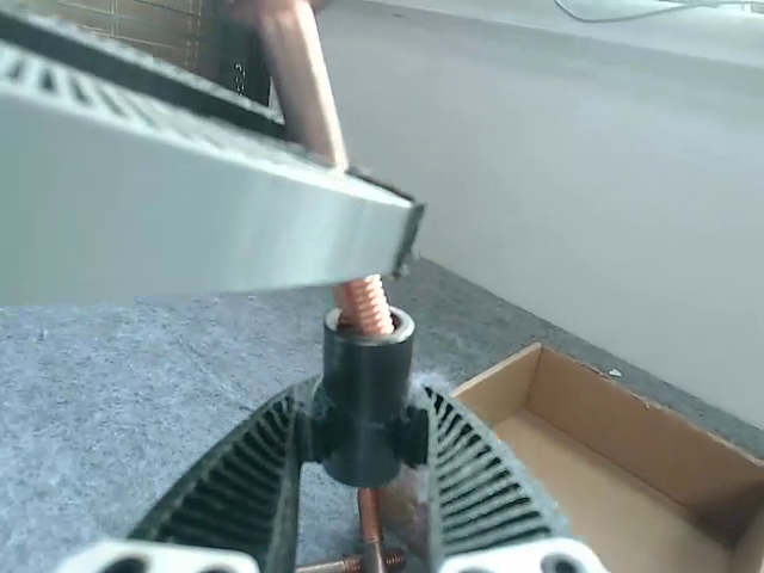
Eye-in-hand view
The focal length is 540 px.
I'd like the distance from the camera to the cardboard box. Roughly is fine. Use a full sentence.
The camera is separated from the cardboard box by 13 inches.
